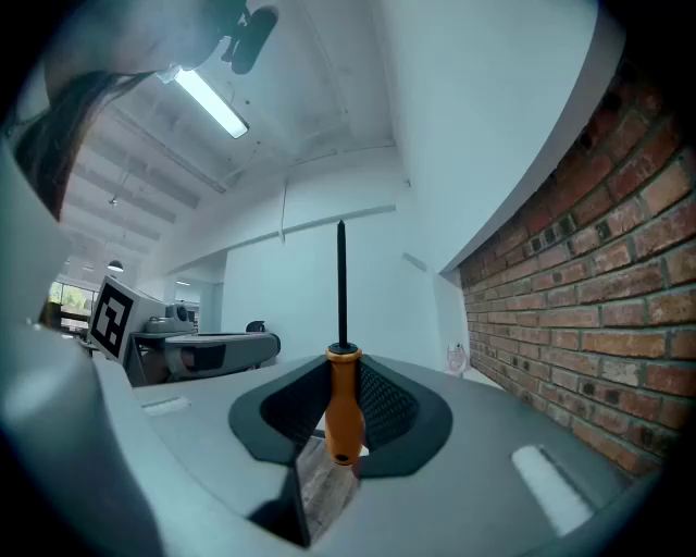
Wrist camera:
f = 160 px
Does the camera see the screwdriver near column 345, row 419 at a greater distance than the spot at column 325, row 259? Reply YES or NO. NO
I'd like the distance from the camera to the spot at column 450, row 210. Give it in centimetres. About 69.2 cm
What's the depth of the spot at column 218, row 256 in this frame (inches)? About 85.9 in
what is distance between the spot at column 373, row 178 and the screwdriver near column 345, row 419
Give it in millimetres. About 1879 mm
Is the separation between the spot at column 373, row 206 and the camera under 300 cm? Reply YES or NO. YES
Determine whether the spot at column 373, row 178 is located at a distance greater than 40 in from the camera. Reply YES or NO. YES
